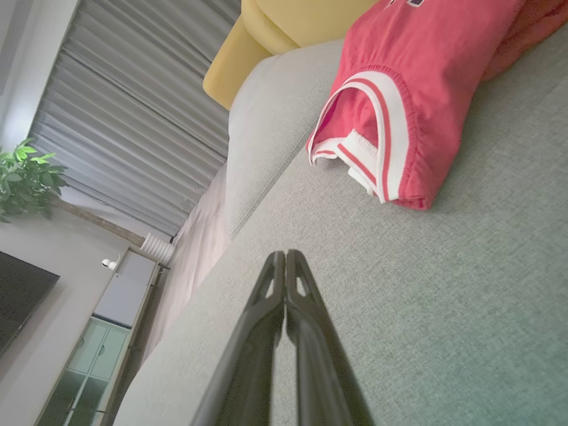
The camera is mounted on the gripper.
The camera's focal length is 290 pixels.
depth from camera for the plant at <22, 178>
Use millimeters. 2800 mm
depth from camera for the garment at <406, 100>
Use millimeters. 188 mm
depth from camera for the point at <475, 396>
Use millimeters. 117 mm
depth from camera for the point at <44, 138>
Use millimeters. 3468 mm
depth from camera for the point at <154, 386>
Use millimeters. 408 mm
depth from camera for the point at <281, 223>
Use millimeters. 328 mm
